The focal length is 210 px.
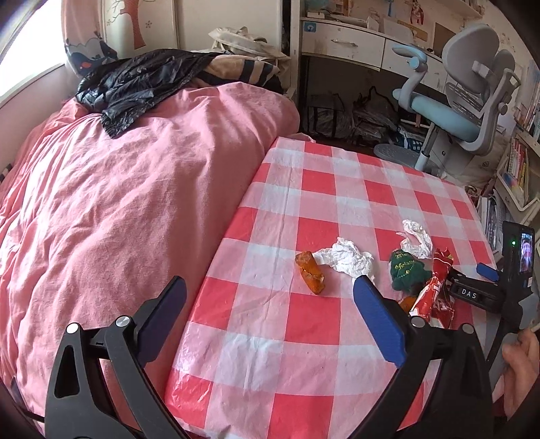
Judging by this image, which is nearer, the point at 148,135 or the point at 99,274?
the point at 99,274

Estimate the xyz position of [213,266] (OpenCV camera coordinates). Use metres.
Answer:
(-0.063, 0.052, 0.225)

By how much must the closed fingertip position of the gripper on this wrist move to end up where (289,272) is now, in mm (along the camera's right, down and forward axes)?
(23, 24, 95)

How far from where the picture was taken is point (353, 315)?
19.1 centimetres

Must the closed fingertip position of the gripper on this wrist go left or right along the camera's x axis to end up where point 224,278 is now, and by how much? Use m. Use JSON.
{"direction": "left", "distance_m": 0.048}

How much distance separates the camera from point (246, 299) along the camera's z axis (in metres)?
0.202

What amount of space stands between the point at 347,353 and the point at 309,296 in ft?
0.246

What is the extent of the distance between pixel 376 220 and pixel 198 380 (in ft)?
0.986

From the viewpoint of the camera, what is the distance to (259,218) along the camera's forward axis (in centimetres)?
27.4

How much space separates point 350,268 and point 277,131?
1.088 feet

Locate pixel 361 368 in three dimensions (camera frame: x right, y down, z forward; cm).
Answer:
(9.1, 14.6, 15.1)

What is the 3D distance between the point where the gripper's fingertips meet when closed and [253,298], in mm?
87

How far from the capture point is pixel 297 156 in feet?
1.218

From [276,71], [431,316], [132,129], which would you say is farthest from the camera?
[276,71]

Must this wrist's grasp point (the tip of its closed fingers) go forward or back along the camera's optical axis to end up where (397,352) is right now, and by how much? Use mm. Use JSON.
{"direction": "back", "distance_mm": 73}

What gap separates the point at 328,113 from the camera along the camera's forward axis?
3.825 feet

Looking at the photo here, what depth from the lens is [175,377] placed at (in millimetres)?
140

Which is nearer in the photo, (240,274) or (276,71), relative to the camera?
(240,274)

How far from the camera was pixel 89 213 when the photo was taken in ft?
0.653

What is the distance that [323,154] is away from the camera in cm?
38.1

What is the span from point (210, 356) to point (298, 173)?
0.293 m

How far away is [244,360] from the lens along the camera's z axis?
159 mm

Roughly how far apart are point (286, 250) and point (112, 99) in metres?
0.782

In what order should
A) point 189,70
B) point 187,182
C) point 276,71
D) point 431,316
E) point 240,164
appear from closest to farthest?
point 431,316 < point 187,182 < point 240,164 < point 189,70 < point 276,71

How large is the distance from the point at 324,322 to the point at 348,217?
0.502 ft

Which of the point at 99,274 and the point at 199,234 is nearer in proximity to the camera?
the point at 99,274

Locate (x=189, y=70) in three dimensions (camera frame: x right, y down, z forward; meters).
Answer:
(-0.226, -0.424, 0.448)
